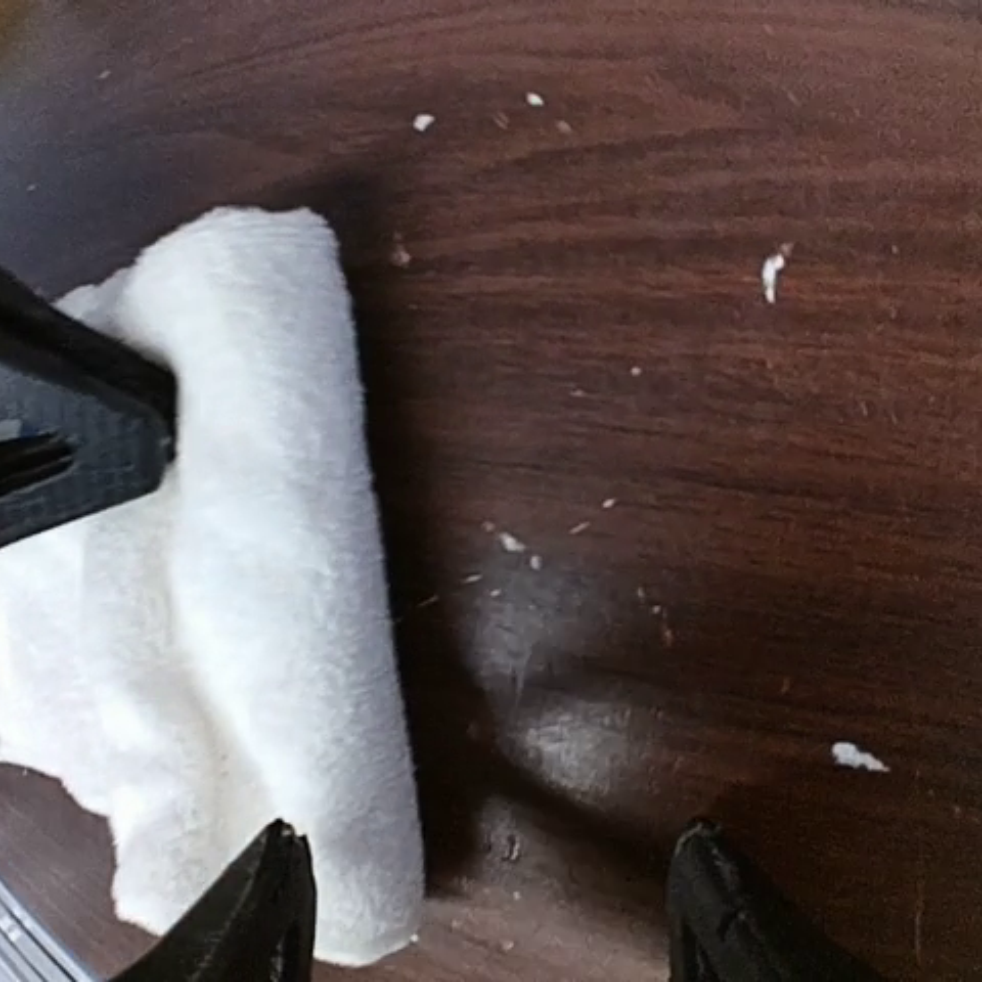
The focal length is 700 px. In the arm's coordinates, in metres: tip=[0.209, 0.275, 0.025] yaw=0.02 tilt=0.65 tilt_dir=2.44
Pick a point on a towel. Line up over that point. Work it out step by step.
Towel: at (176, 653)
Where the gripper would land: (535, 815)
Offset right in the picture ≈ -0.061 m
Offset up in the picture ≈ 0.025 m
Picture right, in the arm's axes = (cos(yaw), sin(yaw)) = (cos(0.02), sin(0.02)) = (1.000, 0.020)
Picture up, in the arm's axes = (-sin(yaw), cos(yaw)) = (-0.020, 1.000)
Move = offset right * picture right + offset up * picture up = -0.061 * (1.000, 0.020) + 0.025 * (-0.020, 1.000) = (-0.061, 0.024) m
New position = tip + move = (0.209, 0.275) + (-0.061, 0.024) = (0.148, 0.299) m
Distance to move = sqrt((-0.061)^2 + 0.024^2) = 0.066 m
Lined up to begin with (within 0.02 m)? 0.066 >= 0.02, so no
